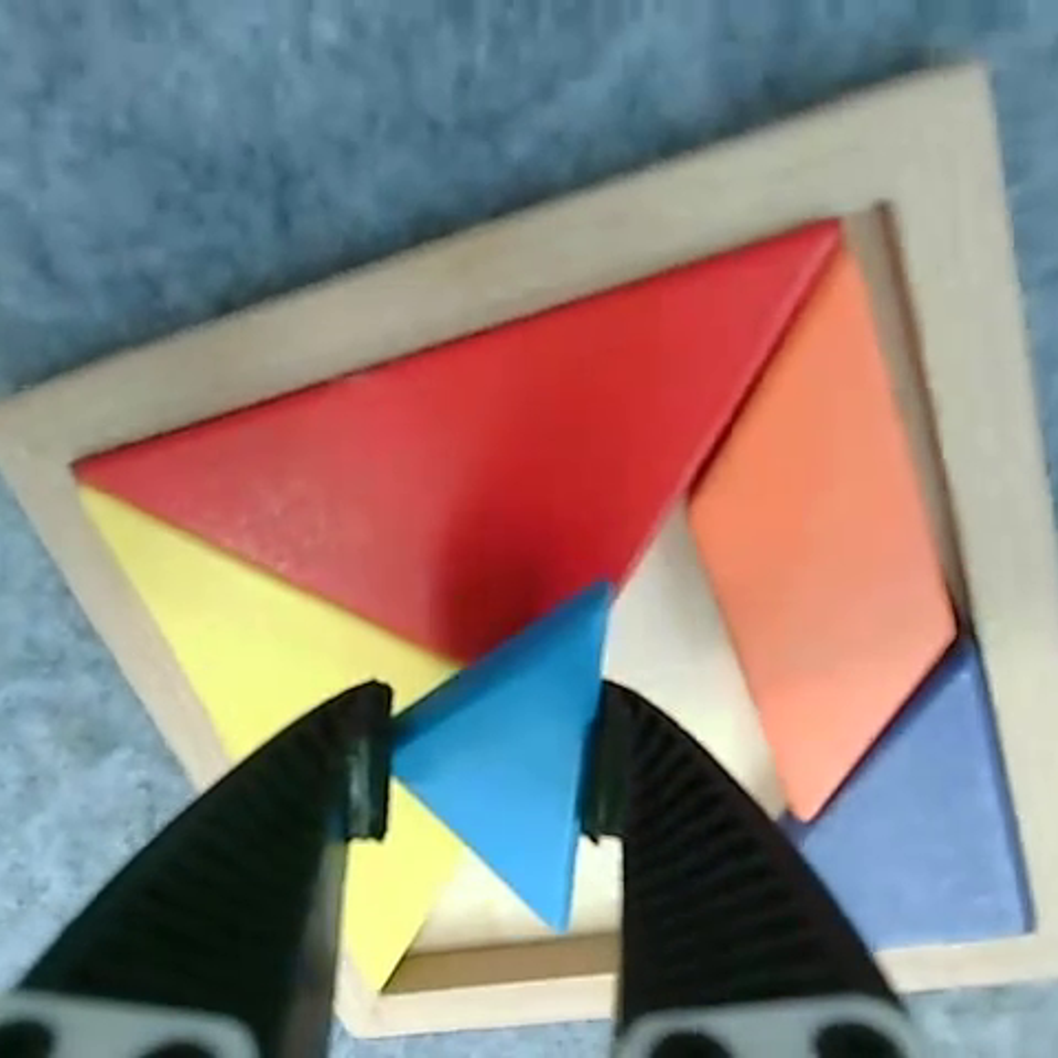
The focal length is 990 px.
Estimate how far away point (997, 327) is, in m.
0.103
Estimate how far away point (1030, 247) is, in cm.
10.5
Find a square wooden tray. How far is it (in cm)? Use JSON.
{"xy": [441, 287], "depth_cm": 10.9}
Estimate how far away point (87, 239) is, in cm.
12.2
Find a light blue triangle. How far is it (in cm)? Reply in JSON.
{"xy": [508, 750], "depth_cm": 11.2}
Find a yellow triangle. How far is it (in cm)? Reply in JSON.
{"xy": [254, 629], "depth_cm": 13.5}
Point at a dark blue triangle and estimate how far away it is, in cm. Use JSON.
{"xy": [924, 816], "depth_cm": 13.1}
